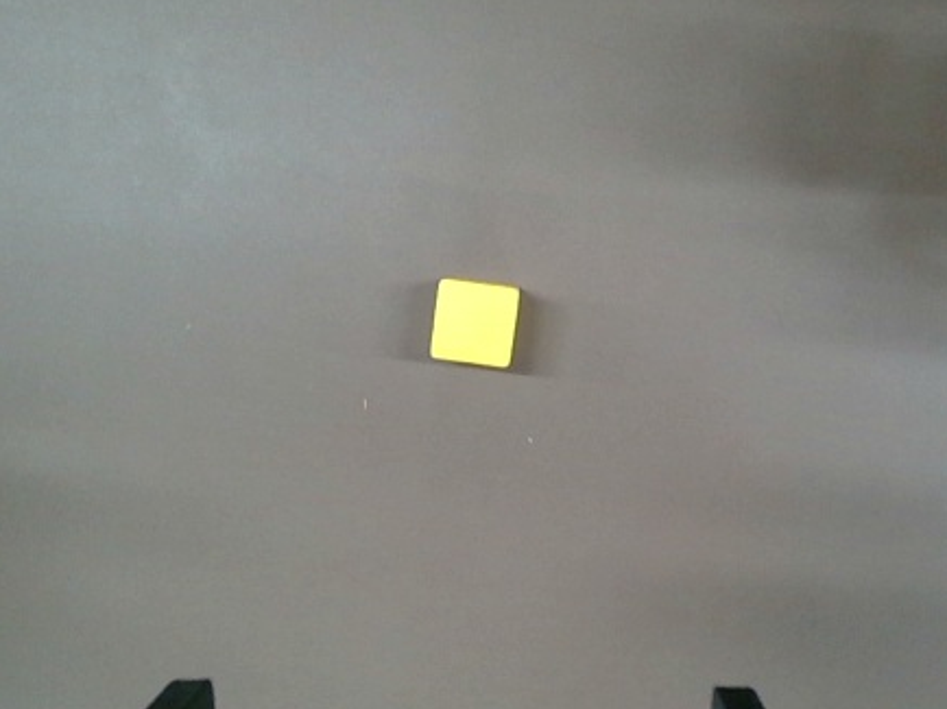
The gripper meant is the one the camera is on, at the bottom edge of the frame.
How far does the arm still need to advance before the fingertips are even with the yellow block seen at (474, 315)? 0.362 m
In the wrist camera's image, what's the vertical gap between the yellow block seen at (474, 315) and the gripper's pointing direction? 0.070 m up
